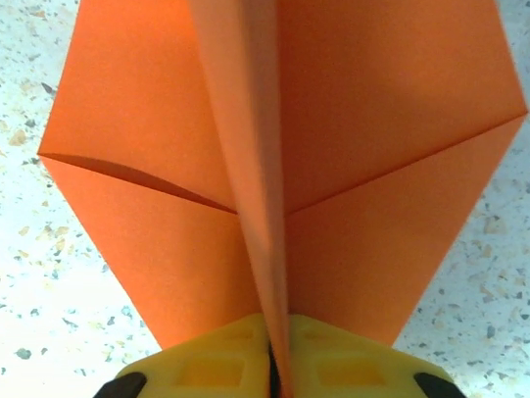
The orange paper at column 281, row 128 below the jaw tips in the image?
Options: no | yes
no
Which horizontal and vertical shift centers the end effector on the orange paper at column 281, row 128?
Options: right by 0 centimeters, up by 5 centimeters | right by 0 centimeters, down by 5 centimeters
right by 0 centimeters, up by 5 centimeters
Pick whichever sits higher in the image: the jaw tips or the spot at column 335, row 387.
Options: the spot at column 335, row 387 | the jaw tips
the jaw tips
